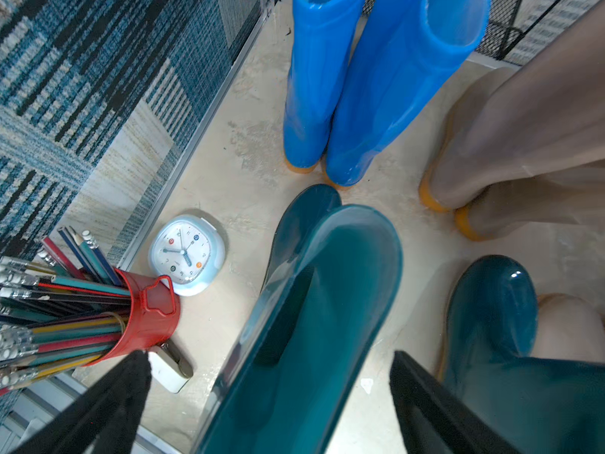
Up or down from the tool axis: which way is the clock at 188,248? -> down
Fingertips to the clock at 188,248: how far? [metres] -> roughly 0.292m
